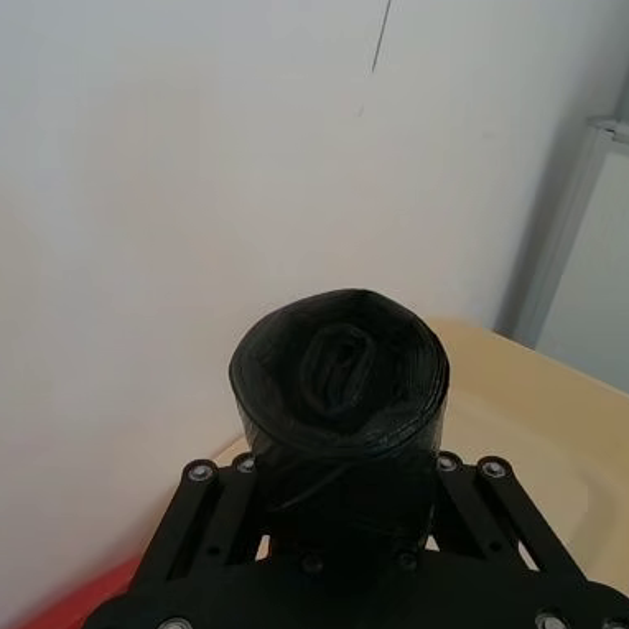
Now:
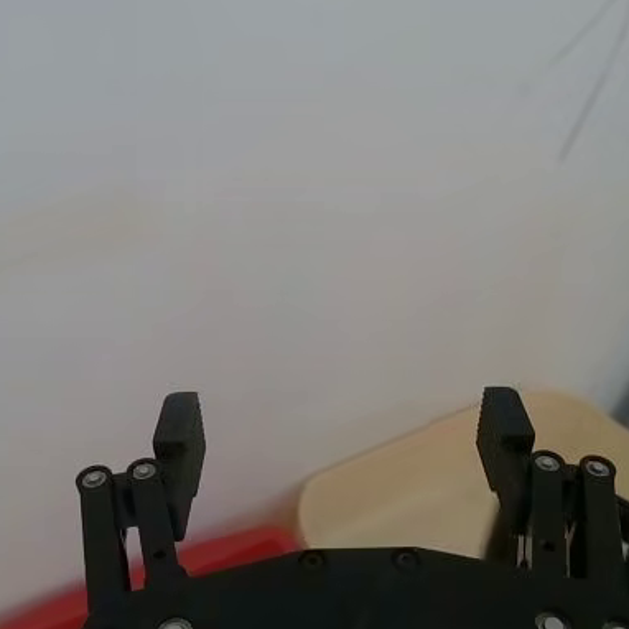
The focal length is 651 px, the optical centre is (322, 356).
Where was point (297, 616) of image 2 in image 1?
on the gripper
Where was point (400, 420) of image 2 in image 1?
hidden
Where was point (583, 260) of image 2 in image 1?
[428, 175]
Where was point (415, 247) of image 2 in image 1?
[228, 199]
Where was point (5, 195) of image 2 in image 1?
out of view
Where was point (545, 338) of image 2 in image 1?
[409, 265]
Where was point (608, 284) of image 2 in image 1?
[460, 194]
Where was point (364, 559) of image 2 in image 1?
on the gripper
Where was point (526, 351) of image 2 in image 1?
[391, 284]
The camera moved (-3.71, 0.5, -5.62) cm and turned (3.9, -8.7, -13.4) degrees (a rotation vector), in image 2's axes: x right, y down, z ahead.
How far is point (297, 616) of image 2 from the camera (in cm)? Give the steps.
In image 1: it moves with the camera, so can't triangulate
Depth by eye ≈ 10.4 cm
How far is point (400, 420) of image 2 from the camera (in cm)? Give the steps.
In image 1: hidden, so can't triangulate
Depth by eye ≈ 51.0 cm
